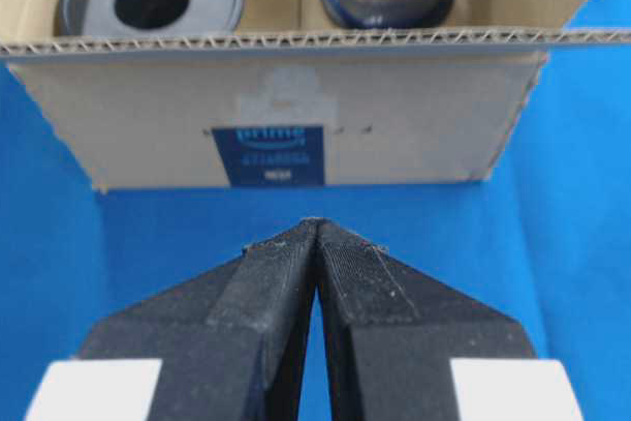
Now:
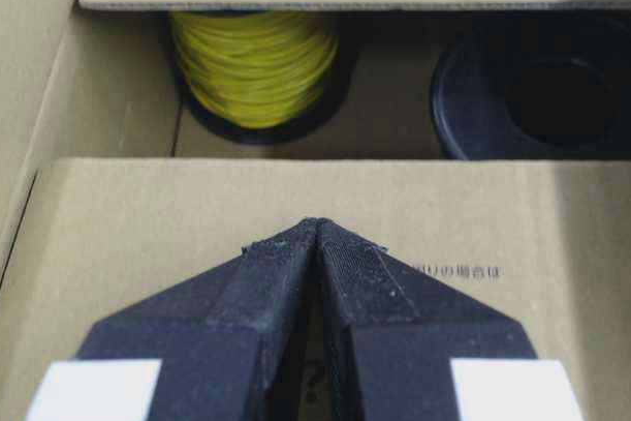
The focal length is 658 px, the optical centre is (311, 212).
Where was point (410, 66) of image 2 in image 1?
out of view
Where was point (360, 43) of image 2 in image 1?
out of view
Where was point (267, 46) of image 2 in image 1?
out of view
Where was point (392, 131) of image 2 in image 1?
out of view
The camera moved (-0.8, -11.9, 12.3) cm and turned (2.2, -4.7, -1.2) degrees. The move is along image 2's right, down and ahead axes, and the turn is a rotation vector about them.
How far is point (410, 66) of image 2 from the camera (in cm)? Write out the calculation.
Same point in image 1: out of view, so can't triangulate
Depth by eye ≈ 30.2 cm
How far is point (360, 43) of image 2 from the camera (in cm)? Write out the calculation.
Same point in image 1: out of view, so can't triangulate
Depth by eye ≈ 31.1 cm
